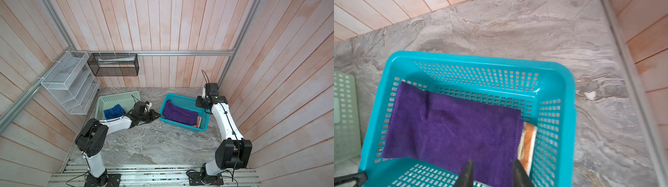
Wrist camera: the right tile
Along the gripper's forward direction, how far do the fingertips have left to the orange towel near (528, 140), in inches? 4.7 inches forward.
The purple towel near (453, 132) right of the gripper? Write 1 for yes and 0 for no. 0
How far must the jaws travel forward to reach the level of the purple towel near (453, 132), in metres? 0.135 metres from the fingertips.
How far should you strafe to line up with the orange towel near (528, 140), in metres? Probably 0.070 metres to the right.
